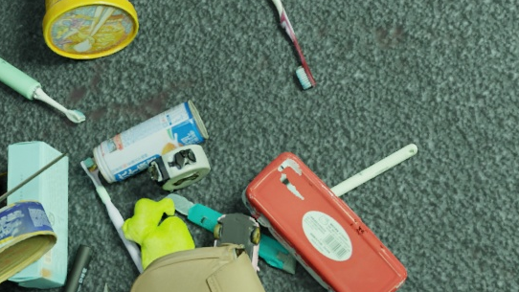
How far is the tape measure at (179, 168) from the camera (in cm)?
105.0
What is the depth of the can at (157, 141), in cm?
107.5
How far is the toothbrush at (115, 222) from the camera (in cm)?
108.7
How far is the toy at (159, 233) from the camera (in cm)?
105.7
